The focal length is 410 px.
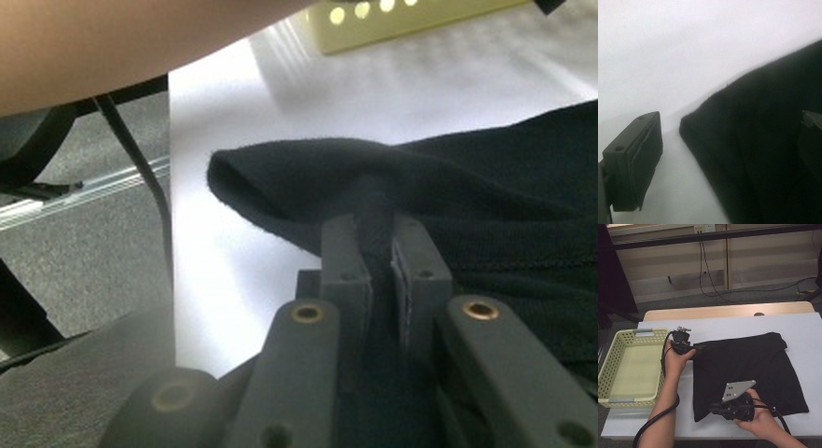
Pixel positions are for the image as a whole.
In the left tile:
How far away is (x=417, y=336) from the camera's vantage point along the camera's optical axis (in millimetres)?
80

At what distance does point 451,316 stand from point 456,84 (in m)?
0.175

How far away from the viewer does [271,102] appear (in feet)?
0.748

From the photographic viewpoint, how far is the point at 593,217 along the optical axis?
13.5 cm

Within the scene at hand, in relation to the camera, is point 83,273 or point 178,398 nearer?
point 178,398

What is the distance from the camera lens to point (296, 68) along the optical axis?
24.5 centimetres

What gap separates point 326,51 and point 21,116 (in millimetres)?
176

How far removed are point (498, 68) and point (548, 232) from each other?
0.391 ft

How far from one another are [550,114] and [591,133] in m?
0.019

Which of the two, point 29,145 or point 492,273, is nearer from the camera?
point 492,273

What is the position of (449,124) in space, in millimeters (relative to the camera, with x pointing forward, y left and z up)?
(191, -73, 48)

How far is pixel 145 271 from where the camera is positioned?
106.6 cm

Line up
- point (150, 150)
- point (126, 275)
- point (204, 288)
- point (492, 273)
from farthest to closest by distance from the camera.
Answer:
1. point (150, 150)
2. point (126, 275)
3. point (204, 288)
4. point (492, 273)

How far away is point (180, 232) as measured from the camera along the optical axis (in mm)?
181

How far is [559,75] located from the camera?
0.197 m

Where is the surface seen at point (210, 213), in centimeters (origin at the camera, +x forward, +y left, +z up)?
(18.4, 3.9, 0.5)

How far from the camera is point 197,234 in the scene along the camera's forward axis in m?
0.179
